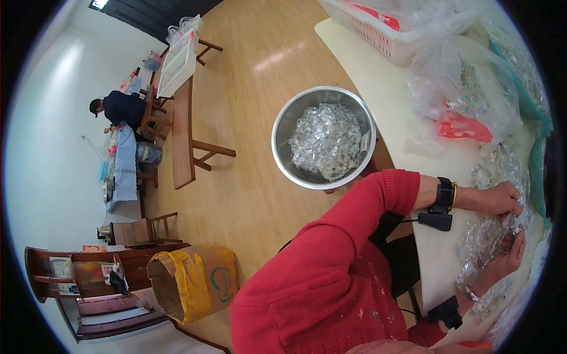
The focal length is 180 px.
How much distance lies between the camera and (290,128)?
724 mm

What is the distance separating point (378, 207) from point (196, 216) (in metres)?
1.86

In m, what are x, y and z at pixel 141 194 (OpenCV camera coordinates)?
(-2.361, 0.314, 2.343)

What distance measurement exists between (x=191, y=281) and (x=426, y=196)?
127.4 cm

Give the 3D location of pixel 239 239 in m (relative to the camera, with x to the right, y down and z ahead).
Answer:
(-0.367, 0.544, 1.445)

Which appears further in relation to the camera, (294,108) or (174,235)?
(174,235)

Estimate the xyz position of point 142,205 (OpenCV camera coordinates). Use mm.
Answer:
(-2345, 490, 2339)

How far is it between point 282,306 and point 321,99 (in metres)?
0.71

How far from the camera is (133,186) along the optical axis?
1.67 m

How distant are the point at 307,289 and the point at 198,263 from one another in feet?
3.90

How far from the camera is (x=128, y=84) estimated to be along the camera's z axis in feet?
5.97

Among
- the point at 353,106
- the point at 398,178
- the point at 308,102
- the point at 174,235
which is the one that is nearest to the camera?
the point at 398,178

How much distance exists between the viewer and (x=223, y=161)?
159.6 centimetres

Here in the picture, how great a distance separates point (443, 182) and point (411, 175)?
0.06 metres

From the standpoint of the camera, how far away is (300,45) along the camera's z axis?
138.0 cm

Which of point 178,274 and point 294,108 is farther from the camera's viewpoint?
point 178,274

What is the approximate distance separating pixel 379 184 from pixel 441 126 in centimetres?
18.4

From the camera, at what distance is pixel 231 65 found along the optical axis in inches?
72.43

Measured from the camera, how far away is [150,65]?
10.424 feet

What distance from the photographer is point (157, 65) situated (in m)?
3.53

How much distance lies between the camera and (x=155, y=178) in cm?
227.5

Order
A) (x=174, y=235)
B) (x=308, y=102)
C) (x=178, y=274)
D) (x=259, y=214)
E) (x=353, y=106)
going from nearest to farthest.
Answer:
(x=353, y=106) → (x=308, y=102) → (x=178, y=274) → (x=259, y=214) → (x=174, y=235)
